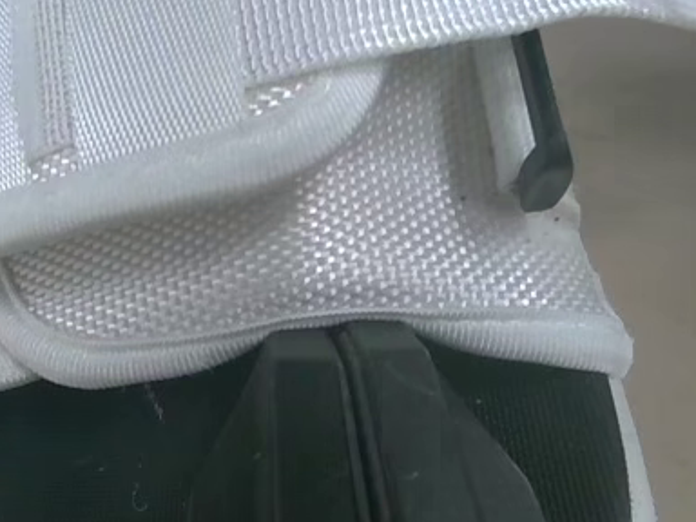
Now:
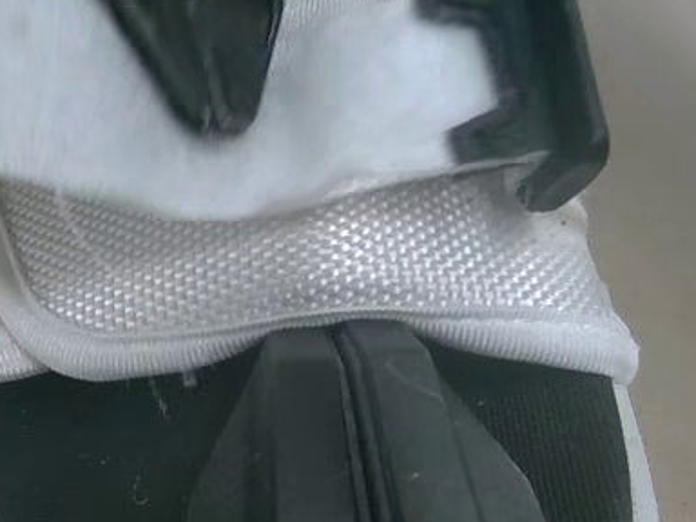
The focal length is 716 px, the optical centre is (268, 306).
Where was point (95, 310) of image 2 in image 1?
[85, 317]
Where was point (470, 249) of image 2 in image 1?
[465, 249]
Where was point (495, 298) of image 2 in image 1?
[492, 298]
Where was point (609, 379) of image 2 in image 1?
[606, 376]
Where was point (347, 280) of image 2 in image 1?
[343, 283]
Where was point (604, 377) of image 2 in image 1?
[601, 375]
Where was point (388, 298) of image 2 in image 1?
[386, 300]
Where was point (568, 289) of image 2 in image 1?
[562, 287]
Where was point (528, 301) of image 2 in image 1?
[524, 301]
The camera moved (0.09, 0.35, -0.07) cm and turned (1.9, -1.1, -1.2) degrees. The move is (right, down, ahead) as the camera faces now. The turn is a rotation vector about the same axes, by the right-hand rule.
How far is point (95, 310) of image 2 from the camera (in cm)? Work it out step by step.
Same point in image 1: (85, 317)
Lens distortion: small
Corrected for the turn = (85, 317) rotated by (-1.9, 1.1, 1.2) degrees = (99, 337)
Parallax in y = 337 - 310 = 27 px
Pixels from centre = 337 - 306 = 31 px
Depth = (focal length × move down - pixels from centre × move ahead) / parallax = (716 × 0.35 - 31 × (-0.07)) / 27 = (250.6 - (-2.17)) / 27 = 252.77 / 27 = 9.4 cm
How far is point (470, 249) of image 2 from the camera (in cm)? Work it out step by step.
Same point in image 1: (465, 249)
Lens distortion: small
Corrected for the turn = (465, 249) rotated by (-1.9, 1.1, 1.2) degrees = (480, 277)
Parallax in y = 277 - 249 = 28 px
Pixels from centre = 277 - 306 = -29 px
Depth = (focal length × move down - pixels from centre × move ahead) / parallax = (716 × 0.35 - (-29) × (-0.07)) / 28 = (250.6 - 2.03) / 28 = 248.57 / 28 = 8.9 cm
